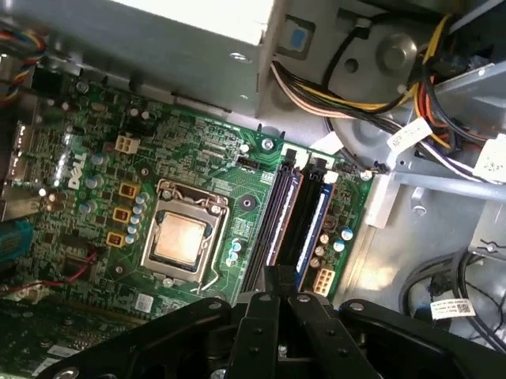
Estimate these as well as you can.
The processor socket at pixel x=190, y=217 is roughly 5.0 cm across.
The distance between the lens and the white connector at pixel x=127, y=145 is 20.6 cm.
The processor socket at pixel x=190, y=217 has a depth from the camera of 21.8 cm.
